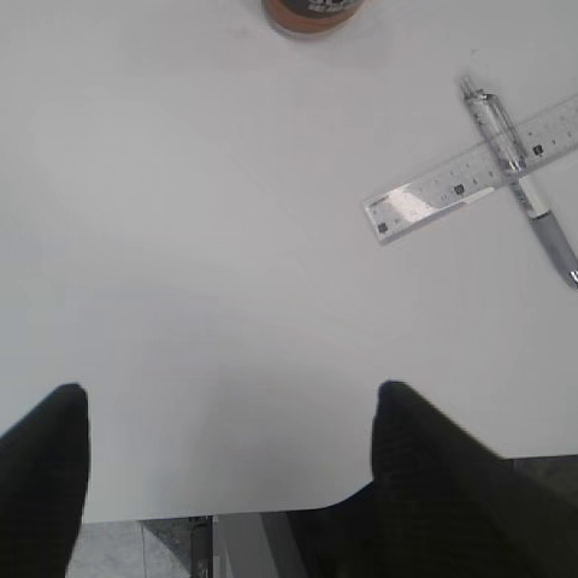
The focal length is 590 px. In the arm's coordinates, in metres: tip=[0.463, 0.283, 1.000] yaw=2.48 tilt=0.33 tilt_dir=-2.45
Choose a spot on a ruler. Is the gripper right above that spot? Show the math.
Ruler: pixel (490, 170)
Where the gripper would land: (197, 305)
Gap right in the image ≈ 0.174 m
Gap up in the image ≈ 0.082 m
Image right, in the arm's axes = (cos(yaw), sin(yaw)) = (cos(2.48), sin(2.48)) = (-0.789, 0.614)
Image up, in the arm's axes = (-sin(yaw), cos(yaw)) = (-0.614, -0.789)
Move = gap right × image right + gap up × image up = 0.174 × (-0.789, 0.614) + 0.082 × (-0.614, -0.789) = (-0.188, 0.042) m
Target = tip + move = (0.463, 0.283) + (-0.188, 0.042) = (0.275, 0.325) m
Distance to move = √((-0.188)² + 0.042²) = 0.193 m
Lined up (within 0.02 m)? 0.193 ≥ 0.02, so no
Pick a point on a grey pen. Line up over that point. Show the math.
Grey pen: pixel (519, 180)
Where the gripper would land: (197, 305)
Gap right in the image ≈ 0.191 m
Gap up in the image ≈ 0.077 m
Image right, in the arm's axes = (cos(yaw), sin(yaw)) = (cos(2.48), sin(2.48)) = (-0.789, 0.614)
Image up, in the arm's axes = (-sin(yaw), cos(yaw)) = (-0.614, -0.789)
Move = gap right × image right + gap up × image up = 0.191 × (-0.789, 0.614) + 0.077 × (-0.614, -0.789) = (-0.198, 0.057) m
Target = tip + move = (0.463, 0.283) + (-0.198, 0.057) = (0.265, 0.340) m
Distance to move = √((-0.198)² + 0.057²) = 0.206 m
Lined up to begin with (within 0.02 m)? 0.206 ≥ 0.02, so no
